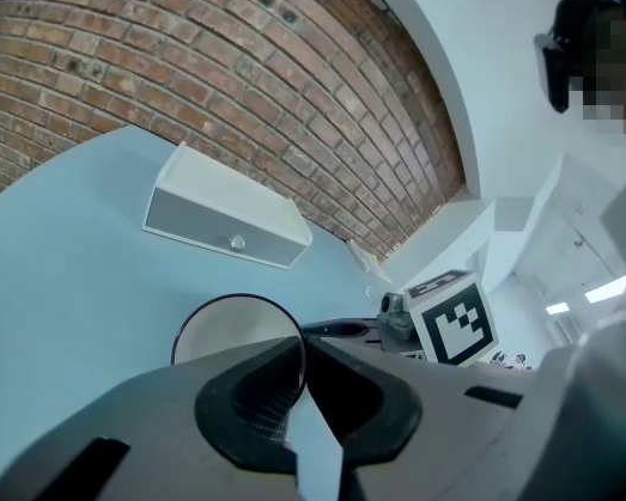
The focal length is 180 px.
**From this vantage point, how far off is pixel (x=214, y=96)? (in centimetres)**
31.9 centimetres

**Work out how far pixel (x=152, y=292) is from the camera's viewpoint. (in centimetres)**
13.8 centimetres

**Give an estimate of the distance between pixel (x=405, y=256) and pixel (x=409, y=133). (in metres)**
0.634 metres

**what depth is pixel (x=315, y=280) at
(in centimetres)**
38.7 centimetres

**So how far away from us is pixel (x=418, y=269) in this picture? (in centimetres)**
88.6 centimetres

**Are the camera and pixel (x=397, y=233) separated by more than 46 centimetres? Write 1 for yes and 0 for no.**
1

